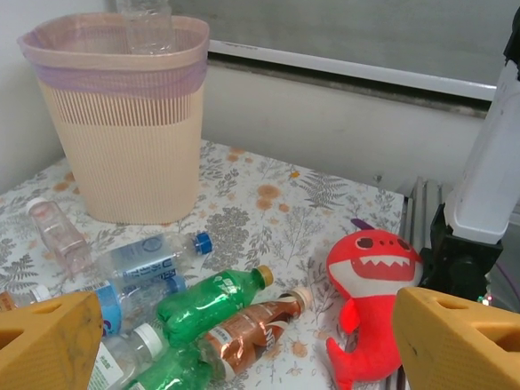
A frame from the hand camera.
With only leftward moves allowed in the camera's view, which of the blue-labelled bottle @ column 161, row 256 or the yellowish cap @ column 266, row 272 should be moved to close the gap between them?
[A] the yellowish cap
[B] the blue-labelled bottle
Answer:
[A]
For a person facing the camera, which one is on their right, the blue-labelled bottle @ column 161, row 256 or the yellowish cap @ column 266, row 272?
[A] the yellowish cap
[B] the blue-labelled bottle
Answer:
[B]
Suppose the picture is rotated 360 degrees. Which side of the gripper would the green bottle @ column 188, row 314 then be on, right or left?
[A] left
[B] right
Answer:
[A]
